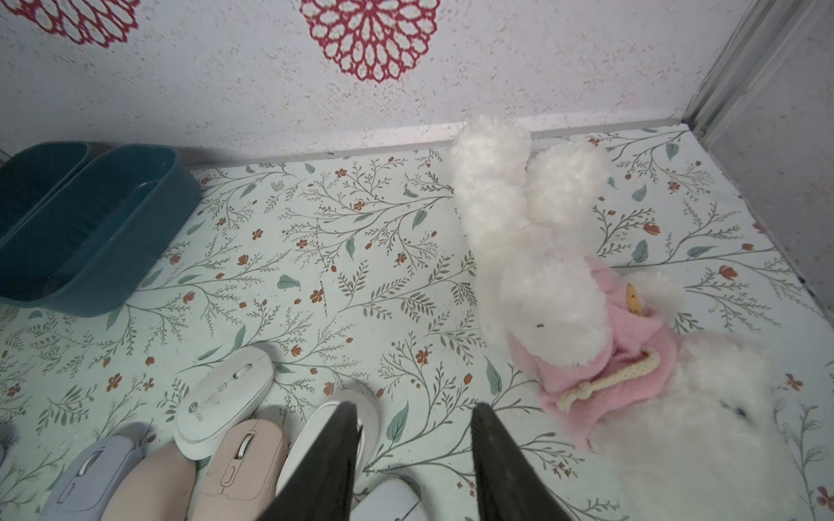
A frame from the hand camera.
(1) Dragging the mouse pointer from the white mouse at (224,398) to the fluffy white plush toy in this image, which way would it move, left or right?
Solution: Right
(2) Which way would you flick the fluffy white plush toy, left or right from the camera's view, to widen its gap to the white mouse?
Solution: Right
